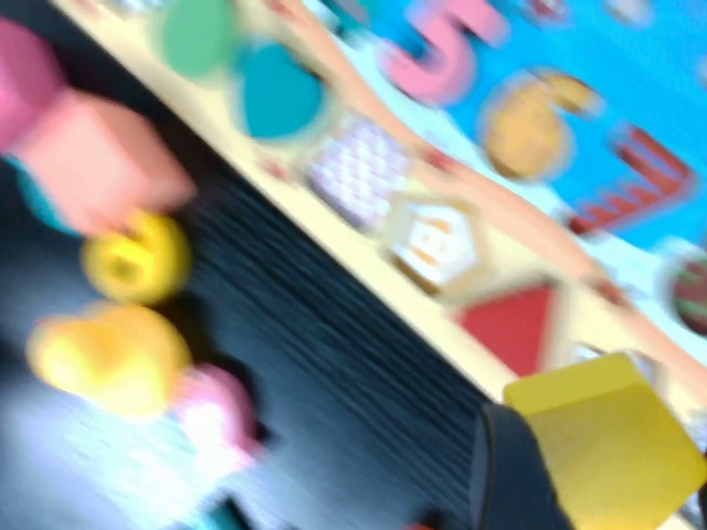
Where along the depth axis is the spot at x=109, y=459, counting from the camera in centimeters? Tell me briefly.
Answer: The camera sees the spot at x=109, y=459 at a depth of 28.2 centimetres.
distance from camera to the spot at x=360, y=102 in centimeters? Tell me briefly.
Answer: The distance from the camera to the spot at x=360, y=102 is 22.1 centimetres.
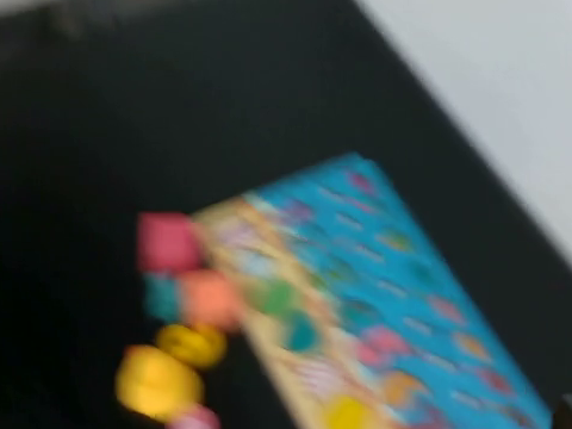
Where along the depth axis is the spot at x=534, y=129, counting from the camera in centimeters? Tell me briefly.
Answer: The camera sees the spot at x=534, y=129 at a depth of 62.3 centimetres.
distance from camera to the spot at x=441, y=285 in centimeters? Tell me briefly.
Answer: The distance from the camera to the spot at x=441, y=285 is 58.1 centimetres.
